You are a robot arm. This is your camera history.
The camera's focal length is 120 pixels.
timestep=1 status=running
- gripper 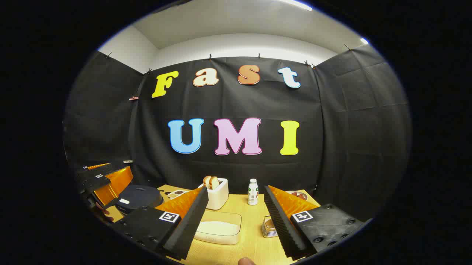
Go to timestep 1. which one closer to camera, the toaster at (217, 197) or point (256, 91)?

toaster at (217, 197)

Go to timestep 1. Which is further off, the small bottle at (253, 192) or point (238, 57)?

point (238, 57)

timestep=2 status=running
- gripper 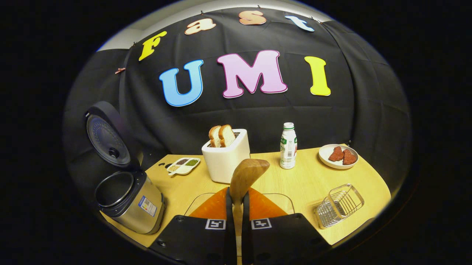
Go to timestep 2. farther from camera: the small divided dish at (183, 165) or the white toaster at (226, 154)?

small divided dish

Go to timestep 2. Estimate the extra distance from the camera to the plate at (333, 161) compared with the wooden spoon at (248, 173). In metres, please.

0.254

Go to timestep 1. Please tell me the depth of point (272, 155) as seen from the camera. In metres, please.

0.853

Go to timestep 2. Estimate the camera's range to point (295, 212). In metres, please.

0.211

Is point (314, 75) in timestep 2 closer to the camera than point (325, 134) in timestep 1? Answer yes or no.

Yes.

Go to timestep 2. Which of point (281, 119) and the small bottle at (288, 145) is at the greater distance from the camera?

point (281, 119)

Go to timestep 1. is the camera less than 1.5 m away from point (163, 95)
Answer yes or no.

Yes.

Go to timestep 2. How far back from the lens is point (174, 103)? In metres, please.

0.618

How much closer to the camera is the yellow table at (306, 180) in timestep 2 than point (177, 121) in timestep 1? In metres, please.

0.558

